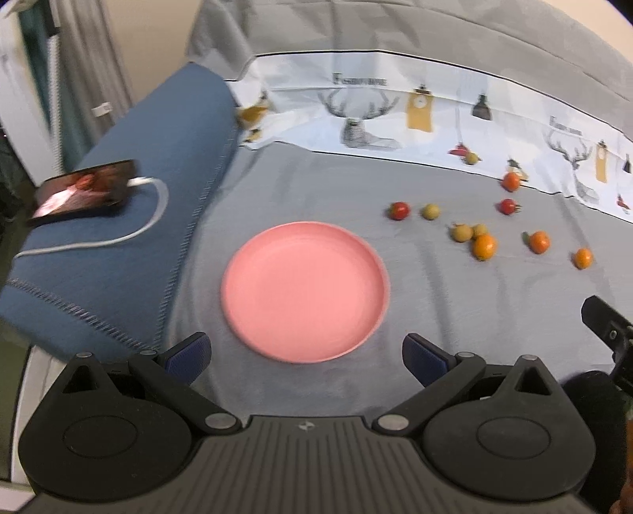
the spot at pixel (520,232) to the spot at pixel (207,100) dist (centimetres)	62
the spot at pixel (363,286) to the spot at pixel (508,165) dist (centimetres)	50
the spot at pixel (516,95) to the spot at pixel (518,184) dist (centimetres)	29
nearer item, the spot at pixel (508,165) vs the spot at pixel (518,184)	spot at pixel (518,184)
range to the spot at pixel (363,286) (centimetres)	37
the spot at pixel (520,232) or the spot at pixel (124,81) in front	spot at pixel (520,232)
